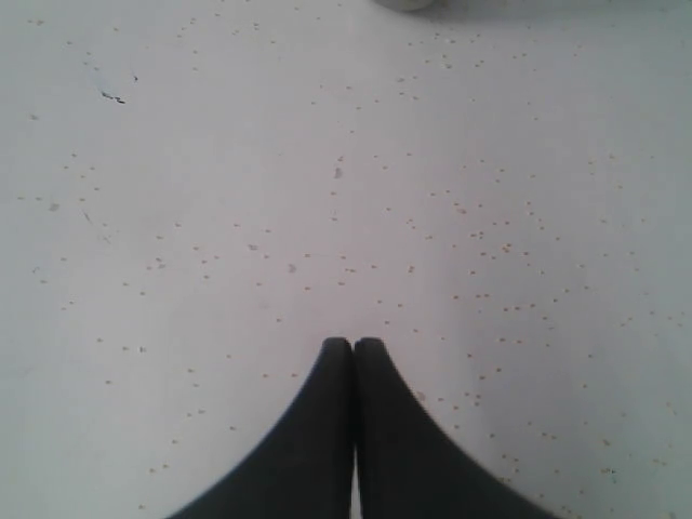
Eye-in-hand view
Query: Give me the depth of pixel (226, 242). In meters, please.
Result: 0.280 meters
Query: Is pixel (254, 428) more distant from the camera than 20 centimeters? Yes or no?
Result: Yes
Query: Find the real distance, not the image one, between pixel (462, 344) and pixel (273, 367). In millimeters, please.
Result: 97 millimeters
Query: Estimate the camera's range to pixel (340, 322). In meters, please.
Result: 0.273 meters
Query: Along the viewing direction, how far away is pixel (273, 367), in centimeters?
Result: 26.5 centimeters
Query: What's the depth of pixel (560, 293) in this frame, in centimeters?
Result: 28.5 centimeters
